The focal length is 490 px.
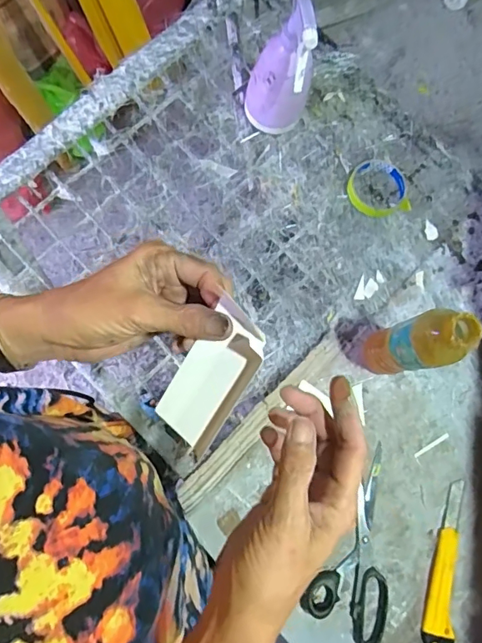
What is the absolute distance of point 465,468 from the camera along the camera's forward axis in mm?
635

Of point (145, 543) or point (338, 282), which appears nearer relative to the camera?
point (145, 543)

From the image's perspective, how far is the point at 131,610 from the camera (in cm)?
30.8

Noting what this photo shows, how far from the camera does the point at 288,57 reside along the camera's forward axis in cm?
59.0

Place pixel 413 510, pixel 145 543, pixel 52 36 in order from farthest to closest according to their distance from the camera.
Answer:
pixel 52 36, pixel 413 510, pixel 145 543

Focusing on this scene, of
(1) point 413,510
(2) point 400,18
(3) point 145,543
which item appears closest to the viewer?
(3) point 145,543

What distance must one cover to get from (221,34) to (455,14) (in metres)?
1.388

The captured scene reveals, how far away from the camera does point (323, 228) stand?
2.307 ft

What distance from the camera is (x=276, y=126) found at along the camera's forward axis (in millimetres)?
693

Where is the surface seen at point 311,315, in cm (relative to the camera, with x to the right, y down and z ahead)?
(9.9, -0.8, 67.9)

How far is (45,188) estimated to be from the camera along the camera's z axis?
2.230 ft

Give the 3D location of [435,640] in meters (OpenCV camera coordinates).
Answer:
(0.241, 0.394, 0.591)

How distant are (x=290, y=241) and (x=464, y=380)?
311mm

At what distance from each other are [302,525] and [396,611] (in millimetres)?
432

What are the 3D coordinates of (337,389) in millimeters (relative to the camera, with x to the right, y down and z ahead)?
(63, 44, 317)

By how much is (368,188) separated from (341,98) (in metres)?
0.145

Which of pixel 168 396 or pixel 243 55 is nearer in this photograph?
pixel 168 396

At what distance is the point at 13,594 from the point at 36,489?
0.067 m

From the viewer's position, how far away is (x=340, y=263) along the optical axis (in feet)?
2.284

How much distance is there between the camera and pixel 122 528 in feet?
1.123

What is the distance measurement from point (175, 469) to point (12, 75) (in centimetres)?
109.8

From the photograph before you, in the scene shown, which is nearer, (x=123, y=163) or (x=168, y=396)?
(x=168, y=396)

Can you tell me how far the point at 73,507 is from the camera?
312 mm
